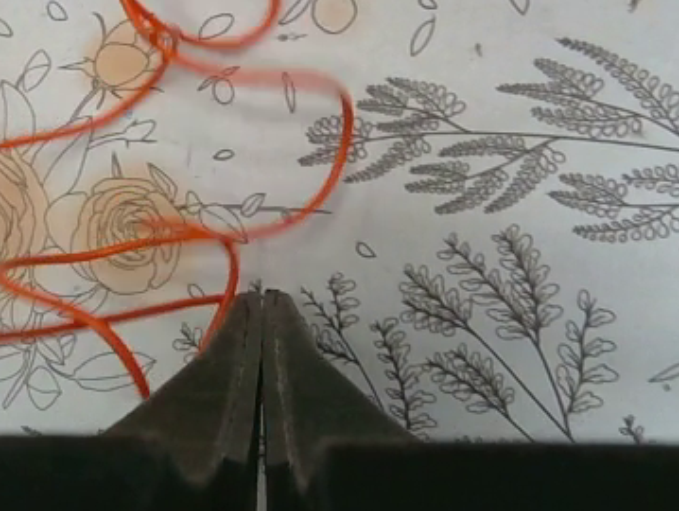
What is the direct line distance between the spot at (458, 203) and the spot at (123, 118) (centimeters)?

Roughly 7.4 cm

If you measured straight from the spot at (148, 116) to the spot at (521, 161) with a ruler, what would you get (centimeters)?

Roughly 7.8 cm

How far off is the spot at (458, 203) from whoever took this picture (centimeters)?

Roughly 14.6 cm

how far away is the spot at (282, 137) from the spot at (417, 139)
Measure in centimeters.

Roughly 2.7 cm

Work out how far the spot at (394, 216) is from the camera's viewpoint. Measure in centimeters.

Roughly 14.8 cm

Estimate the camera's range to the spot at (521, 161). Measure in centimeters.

Roughly 14.3 cm

